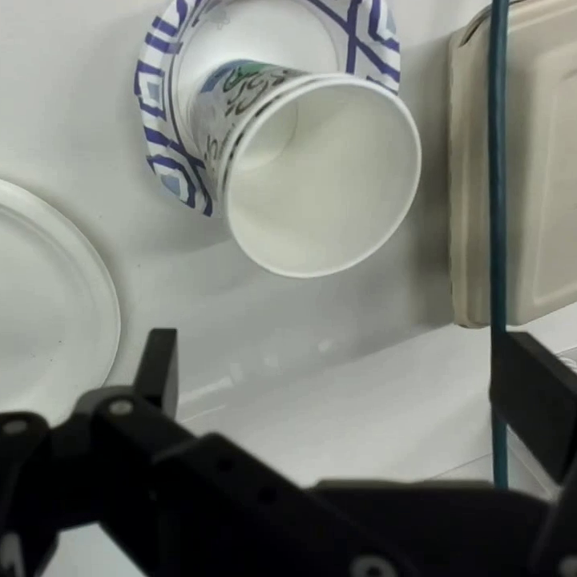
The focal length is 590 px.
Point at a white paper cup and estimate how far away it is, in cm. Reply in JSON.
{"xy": [305, 137], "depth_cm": 34.6}
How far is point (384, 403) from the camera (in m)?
0.540
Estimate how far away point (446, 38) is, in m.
0.361
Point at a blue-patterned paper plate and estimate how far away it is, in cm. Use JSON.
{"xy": [359, 25], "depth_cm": 31.7}
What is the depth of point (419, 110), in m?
0.383
